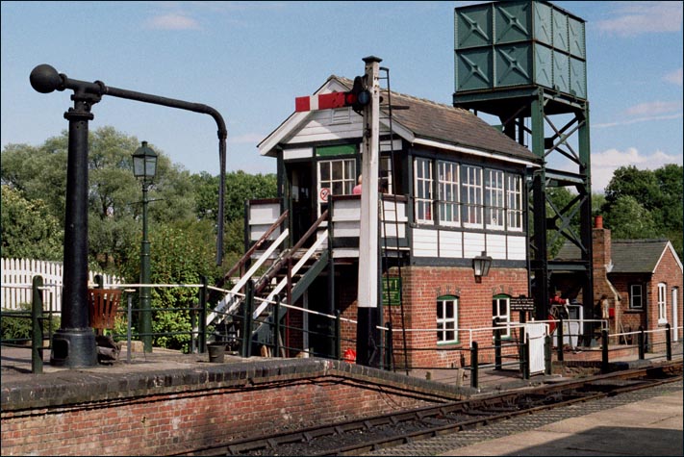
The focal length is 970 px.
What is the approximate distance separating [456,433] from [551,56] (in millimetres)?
17855

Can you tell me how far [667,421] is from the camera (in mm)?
12734

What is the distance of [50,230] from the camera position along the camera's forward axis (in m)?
39.5

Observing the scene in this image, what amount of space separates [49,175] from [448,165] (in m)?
34.0

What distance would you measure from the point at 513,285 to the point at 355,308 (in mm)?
5040

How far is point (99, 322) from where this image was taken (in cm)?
1283

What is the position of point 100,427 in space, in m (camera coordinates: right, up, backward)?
(-2.66, -2.20, -10.67)

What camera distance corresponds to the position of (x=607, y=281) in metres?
33.3

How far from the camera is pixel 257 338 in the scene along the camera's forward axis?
19.0 metres

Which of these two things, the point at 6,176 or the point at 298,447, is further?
the point at 6,176

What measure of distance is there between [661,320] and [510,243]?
43.4ft

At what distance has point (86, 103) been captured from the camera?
1244cm

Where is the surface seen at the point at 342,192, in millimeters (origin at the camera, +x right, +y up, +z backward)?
(0, 828, -22516)

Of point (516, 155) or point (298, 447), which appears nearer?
point (298, 447)

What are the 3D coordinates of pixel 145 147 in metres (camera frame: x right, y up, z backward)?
(-3.53, 1.45, -17.42)

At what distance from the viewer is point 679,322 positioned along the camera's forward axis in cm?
3741

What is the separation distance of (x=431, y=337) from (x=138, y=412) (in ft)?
38.0

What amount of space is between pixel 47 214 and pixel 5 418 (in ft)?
130

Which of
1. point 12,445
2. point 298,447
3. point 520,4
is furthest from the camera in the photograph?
point 520,4

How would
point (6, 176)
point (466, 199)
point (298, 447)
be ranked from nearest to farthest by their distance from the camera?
point (298, 447), point (466, 199), point (6, 176)

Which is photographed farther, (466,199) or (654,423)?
(466,199)

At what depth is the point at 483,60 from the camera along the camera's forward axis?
28438 millimetres

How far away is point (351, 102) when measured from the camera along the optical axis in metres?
16.8
